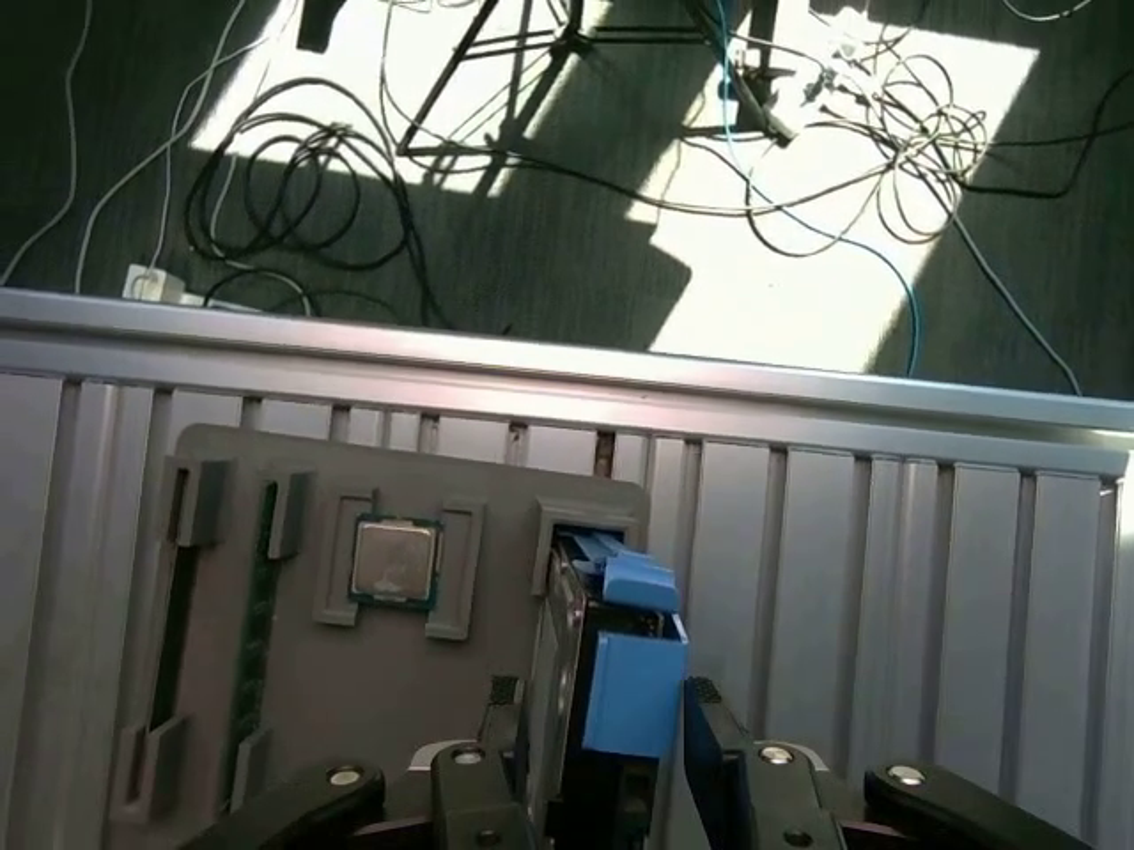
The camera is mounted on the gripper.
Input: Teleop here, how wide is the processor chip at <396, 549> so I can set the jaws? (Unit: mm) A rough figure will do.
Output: about 34 mm
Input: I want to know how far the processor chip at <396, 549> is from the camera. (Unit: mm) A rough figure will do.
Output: about 292 mm
